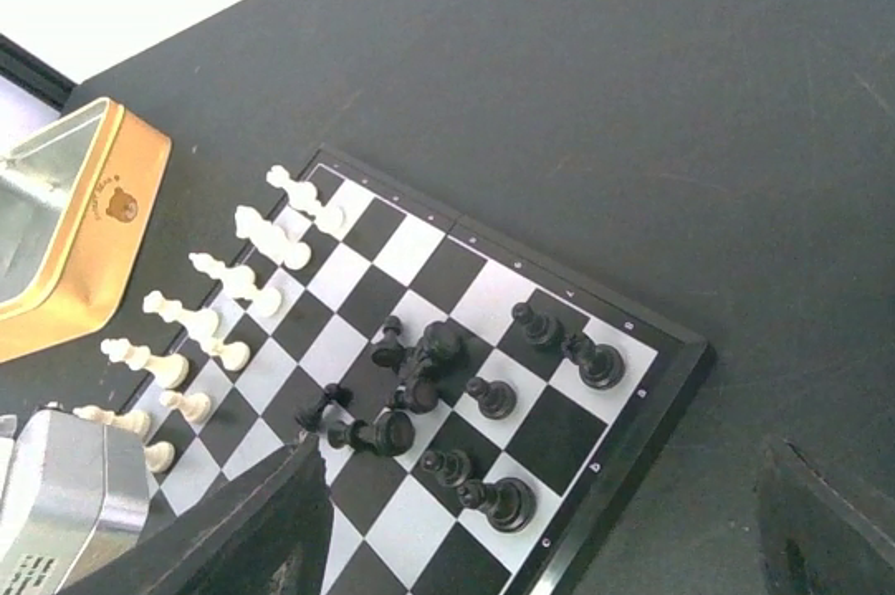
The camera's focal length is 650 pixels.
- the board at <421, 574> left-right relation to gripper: left
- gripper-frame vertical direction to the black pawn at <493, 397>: down
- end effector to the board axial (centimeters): 9.5
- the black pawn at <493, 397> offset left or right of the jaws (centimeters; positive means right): -1.7
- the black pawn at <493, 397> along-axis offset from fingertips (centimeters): 13.4
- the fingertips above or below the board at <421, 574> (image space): above
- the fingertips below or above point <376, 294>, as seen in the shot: below
